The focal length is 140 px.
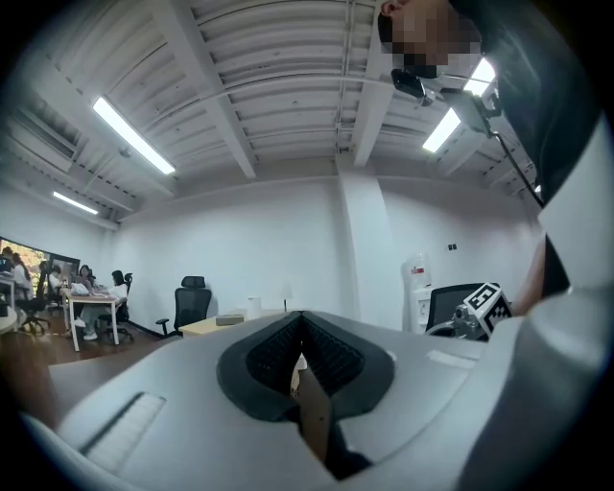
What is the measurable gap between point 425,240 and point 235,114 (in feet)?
9.708

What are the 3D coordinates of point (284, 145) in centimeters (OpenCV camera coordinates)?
(-26.8, -138.0, 180.0)

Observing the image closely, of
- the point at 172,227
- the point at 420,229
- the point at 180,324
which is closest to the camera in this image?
the point at 180,324

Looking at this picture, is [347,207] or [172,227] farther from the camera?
[172,227]

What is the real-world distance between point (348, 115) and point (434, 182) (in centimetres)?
191.0

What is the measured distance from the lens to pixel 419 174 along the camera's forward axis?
1.949m

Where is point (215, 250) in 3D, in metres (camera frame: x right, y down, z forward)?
(-1.255, 0.104, 1.884)

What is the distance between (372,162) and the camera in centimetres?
200.2

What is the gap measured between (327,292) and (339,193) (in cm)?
136.0

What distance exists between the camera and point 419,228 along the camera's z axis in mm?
1785

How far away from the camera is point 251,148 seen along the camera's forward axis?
5.901 ft

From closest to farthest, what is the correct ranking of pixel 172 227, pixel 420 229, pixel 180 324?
pixel 180 324 < pixel 420 229 < pixel 172 227

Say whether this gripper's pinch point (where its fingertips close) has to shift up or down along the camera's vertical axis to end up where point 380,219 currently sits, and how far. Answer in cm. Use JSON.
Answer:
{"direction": "up", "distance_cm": 35.9}

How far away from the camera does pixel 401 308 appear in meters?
1.436

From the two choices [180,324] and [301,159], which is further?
[301,159]

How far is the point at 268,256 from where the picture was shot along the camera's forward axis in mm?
1833

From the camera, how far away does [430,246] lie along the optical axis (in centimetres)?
172.5

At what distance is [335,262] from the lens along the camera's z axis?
177.9cm

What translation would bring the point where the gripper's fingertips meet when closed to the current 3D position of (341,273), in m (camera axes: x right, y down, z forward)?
(0.456, 0.323, 1.637)

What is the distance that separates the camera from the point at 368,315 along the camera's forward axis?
1437 millimetres

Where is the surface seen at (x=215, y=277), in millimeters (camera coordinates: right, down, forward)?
(-1219, 473, 1803)

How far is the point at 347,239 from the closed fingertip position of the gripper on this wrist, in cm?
178.8

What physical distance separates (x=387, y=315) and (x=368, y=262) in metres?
0.654

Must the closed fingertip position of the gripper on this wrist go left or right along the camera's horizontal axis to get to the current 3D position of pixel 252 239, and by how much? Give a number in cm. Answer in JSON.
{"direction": "left", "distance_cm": 69.1}

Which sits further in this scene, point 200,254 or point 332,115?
point 200,254

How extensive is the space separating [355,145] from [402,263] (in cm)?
169.9

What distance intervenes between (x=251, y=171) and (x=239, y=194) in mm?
403
